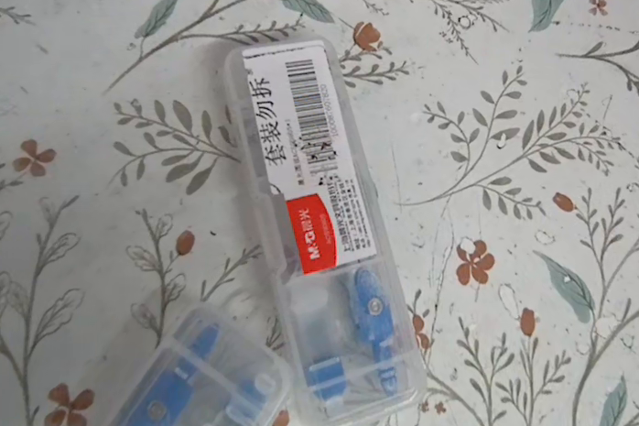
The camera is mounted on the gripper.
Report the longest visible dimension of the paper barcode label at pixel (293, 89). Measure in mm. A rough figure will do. 75
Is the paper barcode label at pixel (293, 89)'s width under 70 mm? Yes
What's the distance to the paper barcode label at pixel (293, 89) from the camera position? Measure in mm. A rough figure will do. 214
